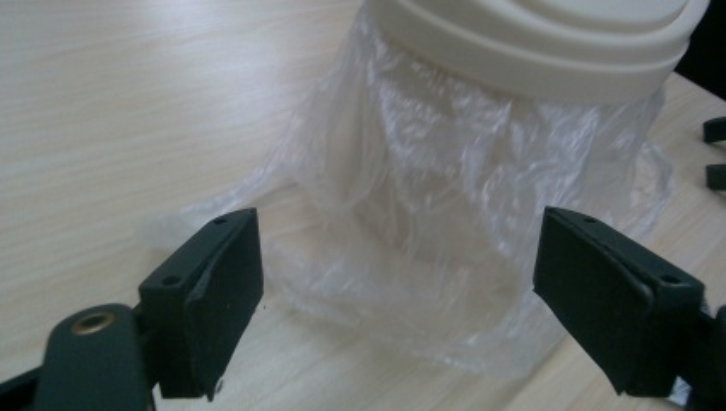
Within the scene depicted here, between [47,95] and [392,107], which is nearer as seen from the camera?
[392,107]

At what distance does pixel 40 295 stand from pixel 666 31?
27.6 cm

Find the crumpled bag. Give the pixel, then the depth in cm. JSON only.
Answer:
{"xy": [446, 197], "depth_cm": 14.1}

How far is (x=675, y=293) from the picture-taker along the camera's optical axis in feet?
0.201

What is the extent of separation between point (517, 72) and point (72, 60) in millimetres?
320

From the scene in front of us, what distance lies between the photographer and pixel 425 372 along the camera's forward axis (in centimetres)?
18.1

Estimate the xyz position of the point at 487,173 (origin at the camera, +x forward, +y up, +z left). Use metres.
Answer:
(0.136, 0.011, -0.046)

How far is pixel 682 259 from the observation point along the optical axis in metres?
0.262

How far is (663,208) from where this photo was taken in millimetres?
295

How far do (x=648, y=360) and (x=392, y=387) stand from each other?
0.129 metres

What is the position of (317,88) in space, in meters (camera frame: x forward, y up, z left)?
(0.311, 0.098, 0.037)

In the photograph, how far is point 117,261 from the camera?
0.617 ft

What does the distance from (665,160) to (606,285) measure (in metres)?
0.360

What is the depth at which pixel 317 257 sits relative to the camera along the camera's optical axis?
0.209 meters

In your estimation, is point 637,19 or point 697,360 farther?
point 637,19

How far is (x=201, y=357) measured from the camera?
66 mm

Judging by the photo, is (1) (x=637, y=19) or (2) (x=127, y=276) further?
(2) (x=127, y=276)

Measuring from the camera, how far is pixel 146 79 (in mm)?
280
